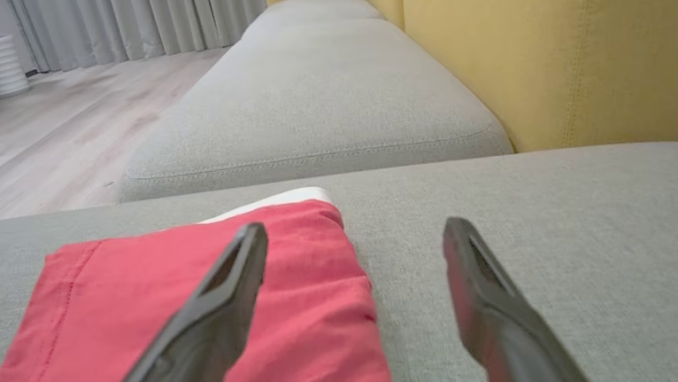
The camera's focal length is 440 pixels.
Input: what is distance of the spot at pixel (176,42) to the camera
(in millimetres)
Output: Maybe 3484 mm.
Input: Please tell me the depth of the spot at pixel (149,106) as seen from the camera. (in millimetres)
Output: That's 2187 mm.
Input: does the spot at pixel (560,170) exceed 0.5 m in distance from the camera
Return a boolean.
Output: false
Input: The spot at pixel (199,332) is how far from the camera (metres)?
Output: That's 0.078 m.
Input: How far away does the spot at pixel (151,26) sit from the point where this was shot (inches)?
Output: Looks like 134.7 in.
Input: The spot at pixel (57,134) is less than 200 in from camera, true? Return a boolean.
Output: true
